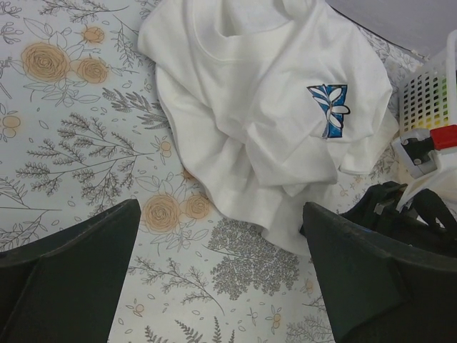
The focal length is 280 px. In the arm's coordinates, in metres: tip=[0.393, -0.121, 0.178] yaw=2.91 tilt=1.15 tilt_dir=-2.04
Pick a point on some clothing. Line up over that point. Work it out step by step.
Clothing: pixel (281, 105)
Where the gripper would land: (151, 221)
Error right in the picture: about 0.111 m
Error up in the picture: about 0.120 m
Picture right, in the arm's axes = (cos(yaw), sin(yaw)) = (cos(2.91), sin(2.91)) = (-0.973, 0.230)
Picture up, in the arm's axes = (-sin(yaw), cos(yaw)) = (-0.230, -0.973)
Move = error right * picture right + error up * picture up = 0.111 * (-0.973, 0.230) + 0.120 * (-0.230, -0.973) = (-0.136, -0.091) m
Target = tip + move = (0.393, -0.121) + (-0.136, -0.091) = (0.257, -0.212) m
Length of the move = sqrt((-0.136)^2 + (-0.091)^2) = 0.164 m
Lined up before the move (within 0.02 m)? 0.164 >= 0.02, so no
